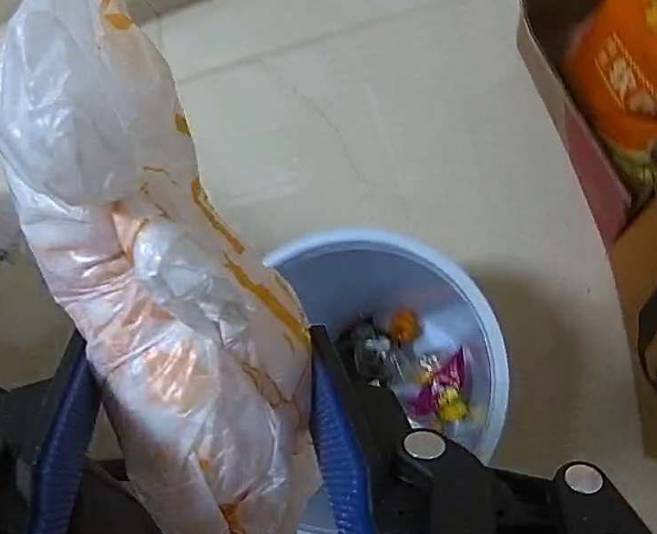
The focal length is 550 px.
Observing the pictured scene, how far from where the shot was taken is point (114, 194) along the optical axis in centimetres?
8.4

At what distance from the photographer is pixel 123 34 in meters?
0.083

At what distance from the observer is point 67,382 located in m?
0.088

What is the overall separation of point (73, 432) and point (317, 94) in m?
0.753

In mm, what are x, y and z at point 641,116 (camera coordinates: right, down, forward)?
(345, -145, 510)

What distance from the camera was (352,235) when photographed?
436 millimetres

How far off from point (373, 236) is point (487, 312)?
10.7 centimetres

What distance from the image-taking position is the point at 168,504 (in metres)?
0.098

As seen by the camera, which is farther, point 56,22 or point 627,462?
point 627,462

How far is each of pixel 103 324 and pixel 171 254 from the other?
0.065ft

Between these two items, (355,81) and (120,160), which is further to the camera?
(355,81)

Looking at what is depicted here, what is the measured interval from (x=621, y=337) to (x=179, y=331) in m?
0.653

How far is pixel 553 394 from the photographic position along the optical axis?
617 mm

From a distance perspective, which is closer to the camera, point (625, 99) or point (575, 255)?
point (625, 99)

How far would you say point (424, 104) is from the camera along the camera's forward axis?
73.9 cm

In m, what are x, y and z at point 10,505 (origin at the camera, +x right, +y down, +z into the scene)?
(-0.041, 0.035, 0.062)

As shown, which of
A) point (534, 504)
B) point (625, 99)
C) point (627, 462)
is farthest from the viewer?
point (627, 462)

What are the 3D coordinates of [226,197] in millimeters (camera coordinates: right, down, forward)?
(-146, -100, 780)

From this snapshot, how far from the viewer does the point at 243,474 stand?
9.8 centimetres

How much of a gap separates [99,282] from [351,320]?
0.555m

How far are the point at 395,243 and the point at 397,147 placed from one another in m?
0.344

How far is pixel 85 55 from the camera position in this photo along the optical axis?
0.078 meters

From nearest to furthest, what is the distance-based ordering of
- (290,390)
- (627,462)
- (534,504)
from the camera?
(534,504) → (290,390) → (627,462)
